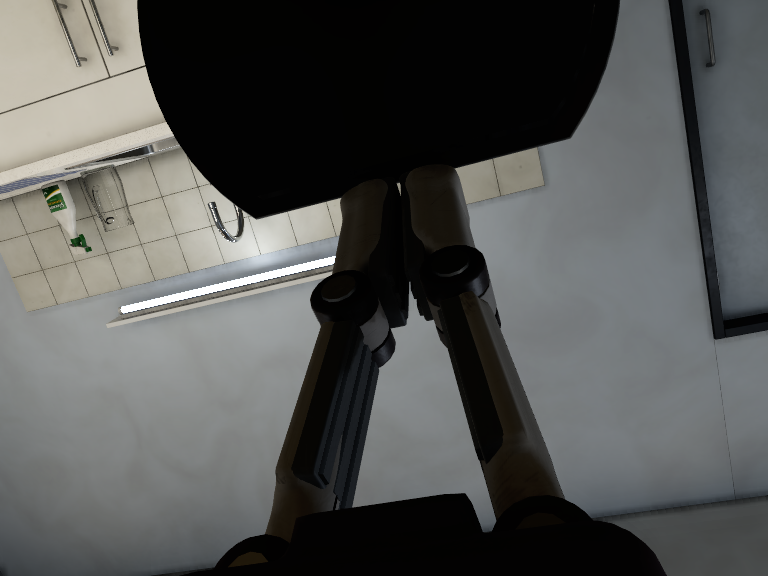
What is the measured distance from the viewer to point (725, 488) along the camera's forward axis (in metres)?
2.249

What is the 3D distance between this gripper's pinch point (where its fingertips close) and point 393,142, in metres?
0.027

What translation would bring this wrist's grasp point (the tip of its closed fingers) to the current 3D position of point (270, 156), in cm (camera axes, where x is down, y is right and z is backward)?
(-2.2, -3.3, -1.7)

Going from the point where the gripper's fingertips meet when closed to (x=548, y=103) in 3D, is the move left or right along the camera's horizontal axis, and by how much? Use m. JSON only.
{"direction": "right", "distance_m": 0.032}

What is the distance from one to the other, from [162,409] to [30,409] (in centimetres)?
61.6

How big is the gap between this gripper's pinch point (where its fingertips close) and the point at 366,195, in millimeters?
13

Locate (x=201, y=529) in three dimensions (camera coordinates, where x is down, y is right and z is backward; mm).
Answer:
(1077, -814, -2651)

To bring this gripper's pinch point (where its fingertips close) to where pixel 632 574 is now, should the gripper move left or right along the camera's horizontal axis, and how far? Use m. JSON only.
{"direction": "right", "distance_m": 0.016}

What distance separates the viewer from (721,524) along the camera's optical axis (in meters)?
2.161

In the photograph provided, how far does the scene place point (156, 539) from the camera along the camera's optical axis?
2703 millimetres

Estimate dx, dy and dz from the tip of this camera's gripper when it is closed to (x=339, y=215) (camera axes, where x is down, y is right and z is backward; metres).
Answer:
(-0.250, -0.165, -2.006)

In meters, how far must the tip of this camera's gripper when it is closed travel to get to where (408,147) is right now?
0.025

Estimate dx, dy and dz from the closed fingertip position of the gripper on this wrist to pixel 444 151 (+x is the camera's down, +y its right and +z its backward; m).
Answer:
(-0.023, 0.010, -0.015)

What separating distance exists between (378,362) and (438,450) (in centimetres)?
235.5

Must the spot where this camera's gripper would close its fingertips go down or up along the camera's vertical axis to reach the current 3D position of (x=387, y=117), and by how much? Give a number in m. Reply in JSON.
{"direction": "up", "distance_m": 0.030}

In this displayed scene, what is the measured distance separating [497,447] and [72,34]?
5.788 feet

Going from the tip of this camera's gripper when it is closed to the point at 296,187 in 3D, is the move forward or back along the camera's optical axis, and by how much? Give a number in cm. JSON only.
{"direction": "forward", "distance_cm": 1.9}

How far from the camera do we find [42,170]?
157.8cm

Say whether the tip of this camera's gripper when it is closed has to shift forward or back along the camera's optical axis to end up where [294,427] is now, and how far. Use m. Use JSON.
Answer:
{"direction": "back", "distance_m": 0.042}

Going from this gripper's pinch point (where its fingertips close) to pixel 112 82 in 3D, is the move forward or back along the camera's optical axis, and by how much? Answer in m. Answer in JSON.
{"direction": "forward", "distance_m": 1.395}
